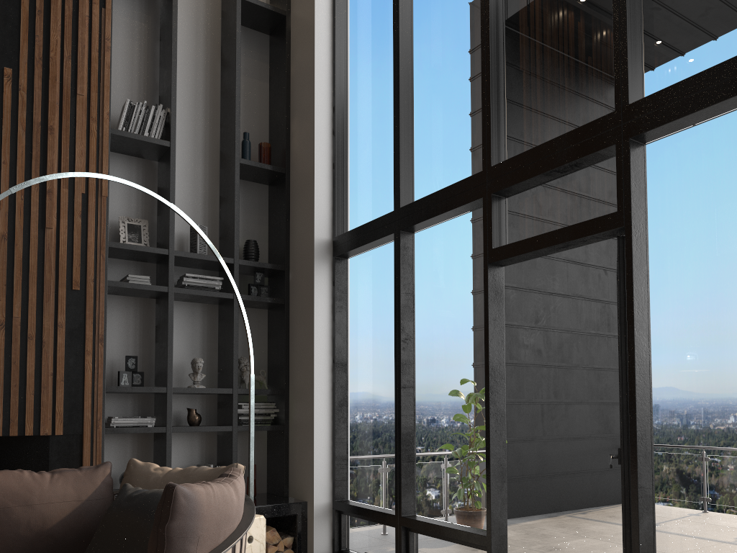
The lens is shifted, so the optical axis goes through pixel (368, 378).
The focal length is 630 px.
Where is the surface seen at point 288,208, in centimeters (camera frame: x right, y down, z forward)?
(-66, -142, 524)

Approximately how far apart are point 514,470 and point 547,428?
70 centimetres

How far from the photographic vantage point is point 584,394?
7.52 meters

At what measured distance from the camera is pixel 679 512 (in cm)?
268

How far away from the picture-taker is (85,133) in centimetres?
424

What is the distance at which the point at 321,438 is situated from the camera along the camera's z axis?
4836 millimetres

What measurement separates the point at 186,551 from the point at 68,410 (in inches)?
86.9

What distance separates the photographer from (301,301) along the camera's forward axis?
5.03 meters

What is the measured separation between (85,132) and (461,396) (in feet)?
10.0

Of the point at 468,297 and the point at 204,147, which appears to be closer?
the point at 468,297

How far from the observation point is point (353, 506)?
462cm

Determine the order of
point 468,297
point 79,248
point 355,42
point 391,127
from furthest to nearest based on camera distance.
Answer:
point 355,42 > point 391,127 > point 79,248 > point 468,297

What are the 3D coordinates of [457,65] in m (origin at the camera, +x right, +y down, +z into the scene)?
(0.56, -1.96, 3.94)

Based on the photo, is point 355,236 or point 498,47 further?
point 355,236

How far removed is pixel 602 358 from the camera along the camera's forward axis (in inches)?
305

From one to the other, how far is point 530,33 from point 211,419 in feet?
11.6

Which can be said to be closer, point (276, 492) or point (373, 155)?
point (373, 155)

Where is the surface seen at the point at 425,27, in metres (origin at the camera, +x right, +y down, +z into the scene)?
(0.38, -2.36, 4.22)

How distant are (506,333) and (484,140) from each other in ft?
11.4

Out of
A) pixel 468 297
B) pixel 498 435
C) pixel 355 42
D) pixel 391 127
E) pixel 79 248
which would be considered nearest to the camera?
pixel 498 435

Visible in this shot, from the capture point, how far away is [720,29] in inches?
102

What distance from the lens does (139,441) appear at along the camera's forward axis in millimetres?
4821

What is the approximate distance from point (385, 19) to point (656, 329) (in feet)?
10.6
